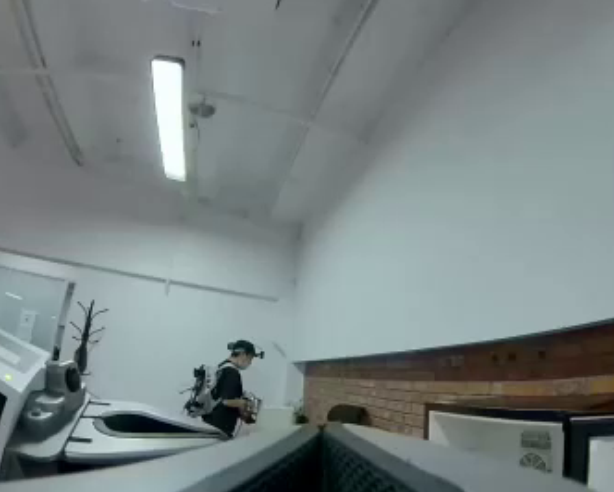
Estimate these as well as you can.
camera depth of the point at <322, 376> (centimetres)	224
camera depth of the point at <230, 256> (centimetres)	307
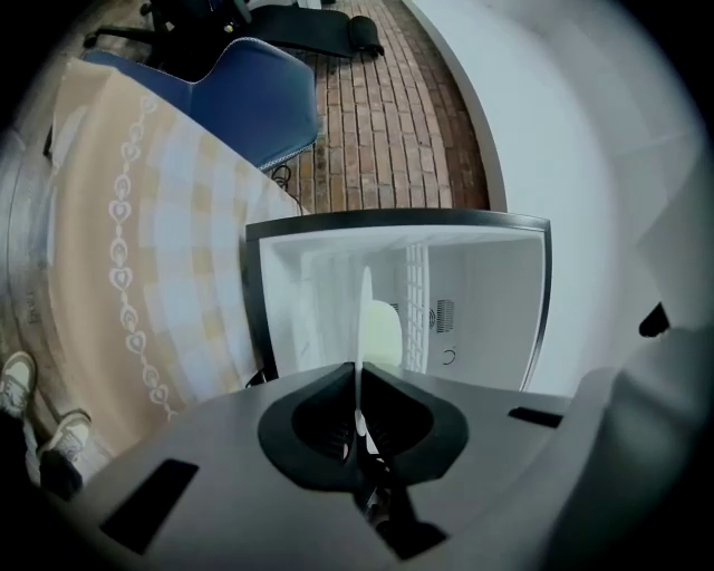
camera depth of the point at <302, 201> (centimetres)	56
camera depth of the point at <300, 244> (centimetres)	22
